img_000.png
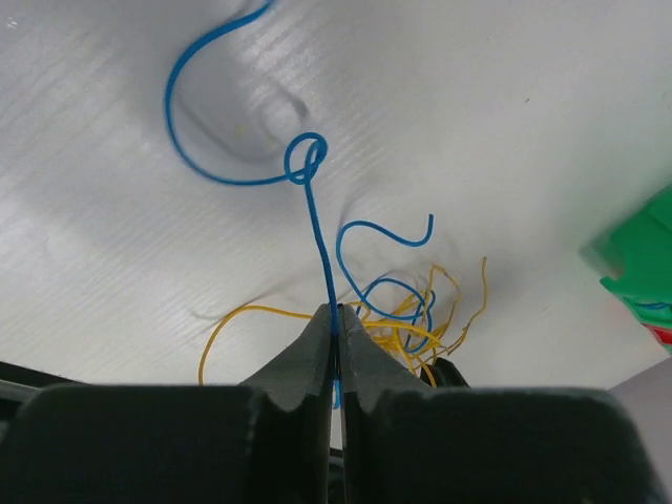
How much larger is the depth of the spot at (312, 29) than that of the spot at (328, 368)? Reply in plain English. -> Relative to the camera, the spot at (312, 29) is deeper than the spot at (328, 368) by 2.7 centimetres.
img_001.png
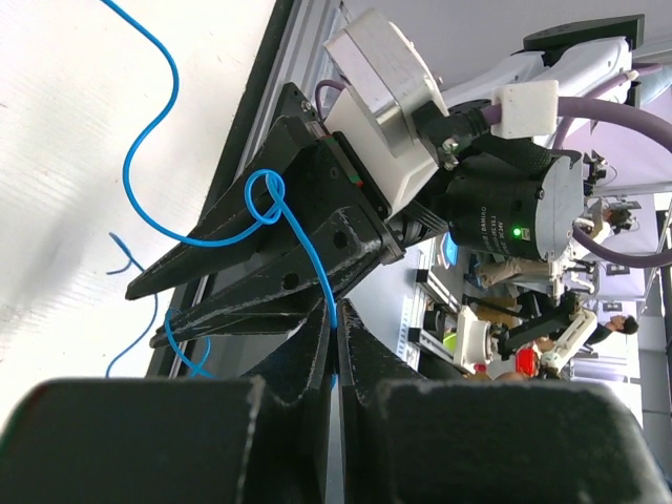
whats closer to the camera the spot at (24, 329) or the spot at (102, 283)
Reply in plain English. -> Comparing the spot at (24, 329) and the spot at (102, 283), the smaller distance from the camera belongs to the spot at (24, 329).
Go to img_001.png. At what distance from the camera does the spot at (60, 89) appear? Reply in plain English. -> The spot at (60, 89) has a depth from the camera of 28.7 centimetres.
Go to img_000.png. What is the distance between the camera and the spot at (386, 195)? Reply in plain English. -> The z-distance from the camera to the spot at (386, 195) is 17.4 centimetres.
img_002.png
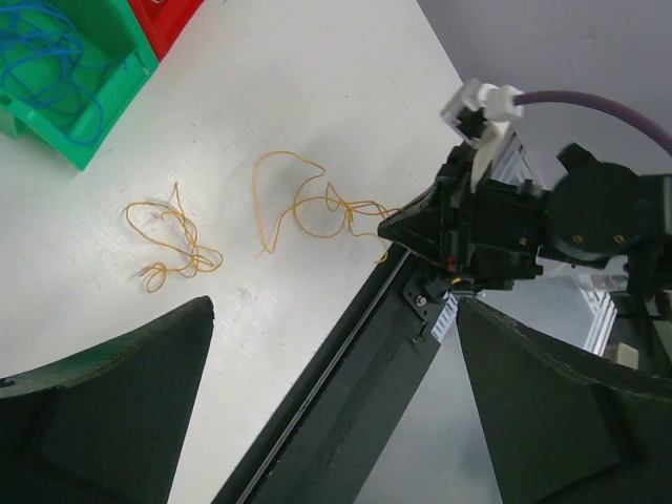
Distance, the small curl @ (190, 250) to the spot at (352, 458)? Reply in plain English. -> Straight-line distance, the small curl @ (190, 250) to the spot at (352, 458): 32.2 centimetres.
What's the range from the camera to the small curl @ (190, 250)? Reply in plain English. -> The small curl @ (190, 250) has a depth from the camera of 40.7 centimetres.
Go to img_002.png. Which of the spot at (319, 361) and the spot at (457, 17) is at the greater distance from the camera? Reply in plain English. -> Looking at the spot at (319, 361) and the spot at (457, 17), the one further back is the spot at (457, 17).
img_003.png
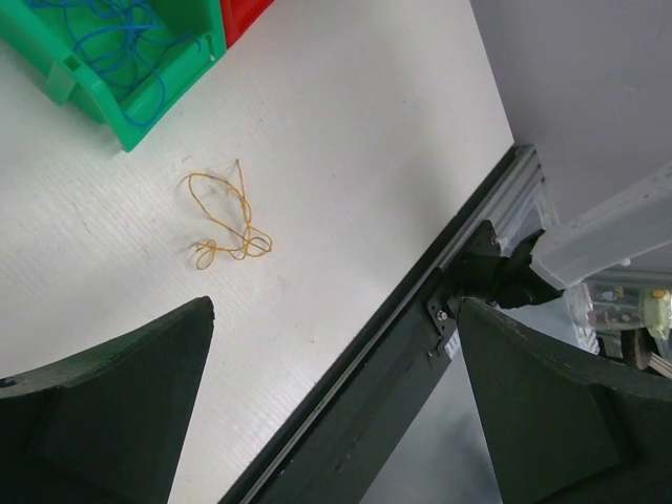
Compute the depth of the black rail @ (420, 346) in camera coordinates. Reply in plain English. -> Seen from the camera, the black rail @ (420, 346) lies at a depth of 56.4 centimetres.
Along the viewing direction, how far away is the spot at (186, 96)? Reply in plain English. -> Looking through the camera, the spot at (186, 96) is about 35.0 centimetres away.
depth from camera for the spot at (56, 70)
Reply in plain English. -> The spot at (56, 70) has a depth from the camera of 24.4 centimetres.
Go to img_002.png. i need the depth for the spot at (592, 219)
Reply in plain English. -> Measured from the camera, the spot at (592, 219) is 25.3 centimetres away.
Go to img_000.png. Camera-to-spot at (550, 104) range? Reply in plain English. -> The picture puts the spot at (550, 104) at a depth of 16.7 centimetres.
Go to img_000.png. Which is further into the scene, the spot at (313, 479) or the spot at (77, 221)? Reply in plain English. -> Between the spot at (313, 479) and the spot at (77, 221), the object deeper in the scene is the spot at (77, 221).
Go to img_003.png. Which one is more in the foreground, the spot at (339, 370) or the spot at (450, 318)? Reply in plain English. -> Depth-wise, of the spot at (339, 370) and the spot at (450, 318), the nearer is the spot at (339, 370).
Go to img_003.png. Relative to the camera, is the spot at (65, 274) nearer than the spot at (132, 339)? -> No.
